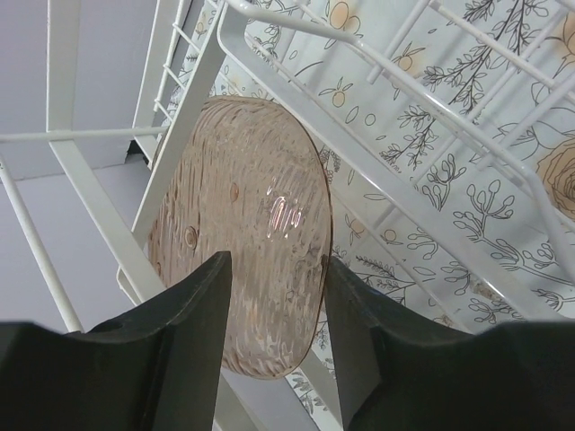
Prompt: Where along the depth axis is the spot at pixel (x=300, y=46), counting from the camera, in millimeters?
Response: Approximately 205 millimeters

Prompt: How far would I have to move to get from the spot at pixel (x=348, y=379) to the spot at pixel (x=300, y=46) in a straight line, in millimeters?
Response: Approximately 181 millimeters

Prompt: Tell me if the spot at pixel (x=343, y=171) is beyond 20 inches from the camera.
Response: Nope

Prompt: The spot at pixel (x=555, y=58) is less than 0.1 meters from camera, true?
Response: Nope

